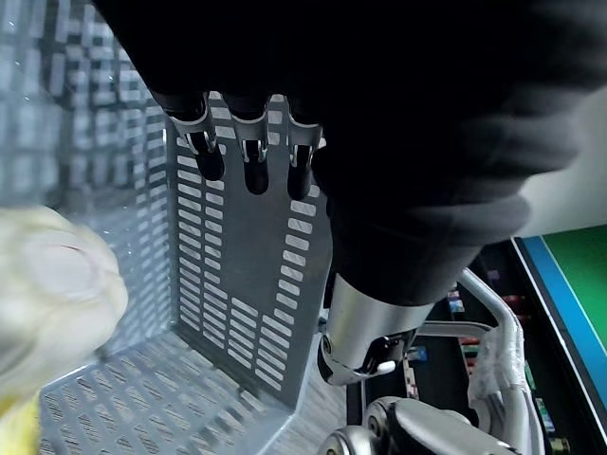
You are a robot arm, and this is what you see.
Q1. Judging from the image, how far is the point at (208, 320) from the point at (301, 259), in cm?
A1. about 16 centimeters

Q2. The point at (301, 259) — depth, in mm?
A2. about 231 millimeters

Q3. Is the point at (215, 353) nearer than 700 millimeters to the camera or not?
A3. yes

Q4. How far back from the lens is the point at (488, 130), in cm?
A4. about 4 centimeters

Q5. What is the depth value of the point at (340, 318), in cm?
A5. about 11 centimeters

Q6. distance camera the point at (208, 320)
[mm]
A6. about 327 millimeters

